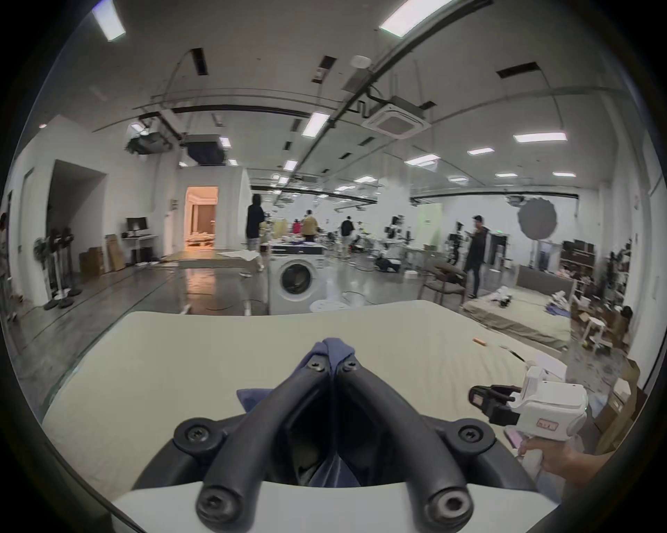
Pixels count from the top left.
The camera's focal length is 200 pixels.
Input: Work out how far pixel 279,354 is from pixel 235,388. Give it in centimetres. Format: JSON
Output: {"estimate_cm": 23}
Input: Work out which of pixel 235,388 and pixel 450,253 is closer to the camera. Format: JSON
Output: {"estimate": "pixel 235,388"}
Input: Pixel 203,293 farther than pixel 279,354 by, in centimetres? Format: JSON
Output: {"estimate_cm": 195}
